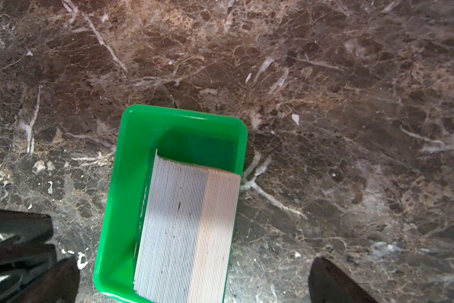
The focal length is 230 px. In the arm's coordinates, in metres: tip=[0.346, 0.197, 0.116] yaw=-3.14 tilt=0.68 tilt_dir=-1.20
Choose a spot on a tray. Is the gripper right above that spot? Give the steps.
Tray: at (128, 174)
Going straight down, the gripper lands at: (213, 240)
Error right in the image ≈ -0.071 m
Error up in the image ≈ 0.038 m
Image right, in the arm's axes = (cos(yaw), sin(yaw)) = (cos(-3.14), sin(-3.14)) = (-1.000, -0.002)
Image up, in the arm's axes = (-sin(yaw), cos(yaw)) = (0.002, -1.000)
Move = error right · image right + error up · image up = -0.071 · (-1.000, -0.002) + 0.038 · (0.002, -1.000) = (0.071, -0.038) m
Target = tip + move = (0.346, 0.197) + (0.071, -0.038) = (0.417, 0.159) m
Length of the move = √(0.071² + (-0.038)²) = 0.081 m
Lined up (within 0.02 m)? 0.081 ≥ 0.02, so no
